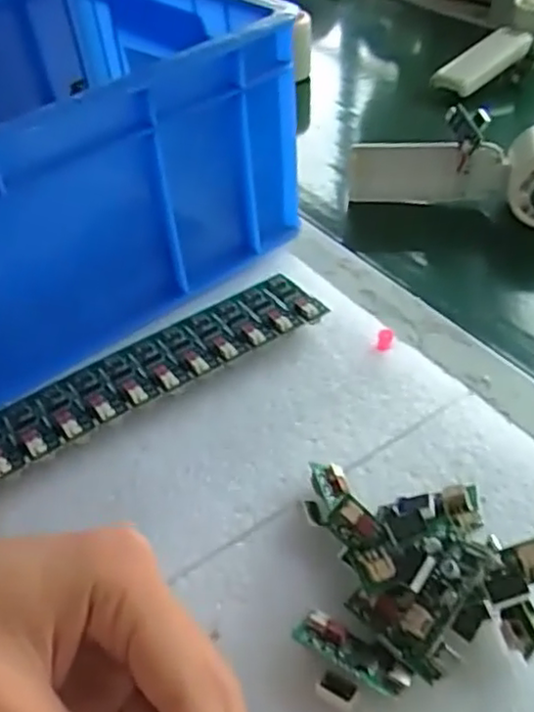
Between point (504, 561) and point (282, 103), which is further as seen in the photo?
point (282, 103)

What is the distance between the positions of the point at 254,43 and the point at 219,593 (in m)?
0.240

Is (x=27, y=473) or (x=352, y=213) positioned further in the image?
(x=352, y=213)

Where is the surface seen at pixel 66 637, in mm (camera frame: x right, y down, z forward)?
(-54, 75, 177)

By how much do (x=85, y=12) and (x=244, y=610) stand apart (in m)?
0.424

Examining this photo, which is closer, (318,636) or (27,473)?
(318,636)

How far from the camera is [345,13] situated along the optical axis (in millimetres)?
949

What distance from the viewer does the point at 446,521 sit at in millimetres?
232

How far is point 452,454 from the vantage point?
27.7 centimetres

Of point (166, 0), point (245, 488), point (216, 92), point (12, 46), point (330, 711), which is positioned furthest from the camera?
point (12, 46)

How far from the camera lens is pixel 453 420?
290mm

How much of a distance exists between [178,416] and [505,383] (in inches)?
6.79

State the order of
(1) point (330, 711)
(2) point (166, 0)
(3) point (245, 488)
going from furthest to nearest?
(2) point (166, 0)
(3) point (245, 488)
(1) point (330, 711)

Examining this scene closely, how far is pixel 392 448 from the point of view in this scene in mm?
282

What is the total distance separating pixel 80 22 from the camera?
0.481 meters

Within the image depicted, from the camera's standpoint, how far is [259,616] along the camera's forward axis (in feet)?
0.760

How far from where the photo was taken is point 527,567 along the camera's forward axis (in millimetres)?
218

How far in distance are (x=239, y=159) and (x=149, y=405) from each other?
0.143 m

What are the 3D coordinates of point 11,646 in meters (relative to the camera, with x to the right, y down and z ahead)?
(-0.066, 0.075, 0.170)

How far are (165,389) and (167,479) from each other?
0.146ft

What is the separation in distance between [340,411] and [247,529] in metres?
0.073

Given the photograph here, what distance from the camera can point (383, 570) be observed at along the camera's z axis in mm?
219

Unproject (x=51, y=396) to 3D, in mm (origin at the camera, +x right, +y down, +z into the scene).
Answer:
(-100, 19, 308)
